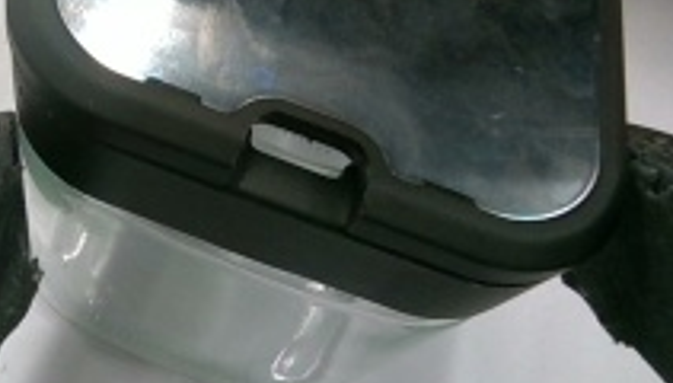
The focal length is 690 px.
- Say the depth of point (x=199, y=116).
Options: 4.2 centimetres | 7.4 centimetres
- 7.4 centimetres
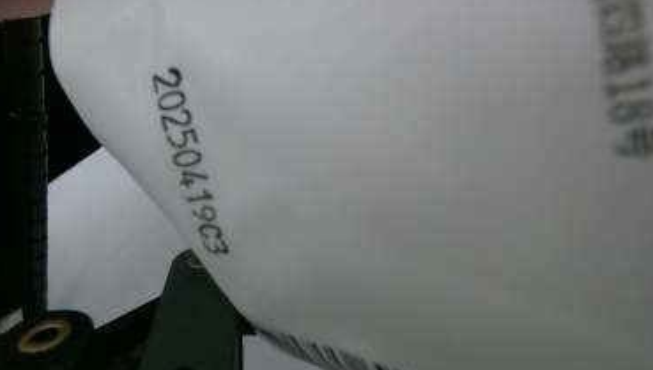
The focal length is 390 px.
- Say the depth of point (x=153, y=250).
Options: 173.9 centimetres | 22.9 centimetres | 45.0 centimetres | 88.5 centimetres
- 22.9 centimetres
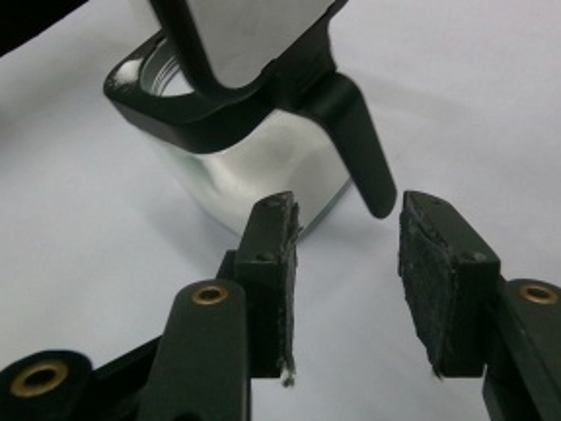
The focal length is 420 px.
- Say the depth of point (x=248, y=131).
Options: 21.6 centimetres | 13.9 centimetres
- 13.9 centimetres
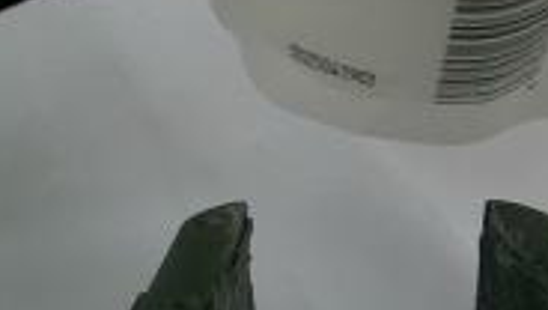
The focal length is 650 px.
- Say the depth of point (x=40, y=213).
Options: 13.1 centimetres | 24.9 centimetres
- 24.9 centimetres
